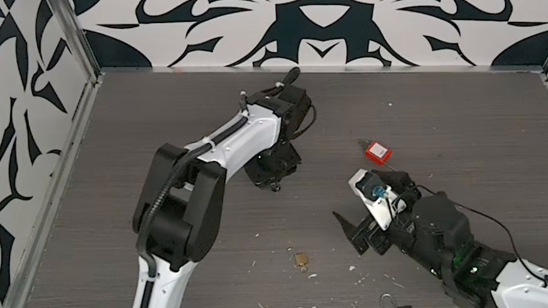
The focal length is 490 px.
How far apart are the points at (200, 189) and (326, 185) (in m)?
0.486
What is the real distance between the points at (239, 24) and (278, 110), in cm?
49.5
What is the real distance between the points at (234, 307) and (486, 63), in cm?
89.1
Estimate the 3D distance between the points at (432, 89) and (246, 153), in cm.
70.4
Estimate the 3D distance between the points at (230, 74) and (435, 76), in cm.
52.6
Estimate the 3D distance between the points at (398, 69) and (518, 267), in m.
0.749
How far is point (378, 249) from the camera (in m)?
0.753
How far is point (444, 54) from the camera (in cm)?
126.5
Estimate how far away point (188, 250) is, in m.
0.583
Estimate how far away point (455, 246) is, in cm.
62.7
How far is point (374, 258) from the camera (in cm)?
92.8
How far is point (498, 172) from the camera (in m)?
1.079
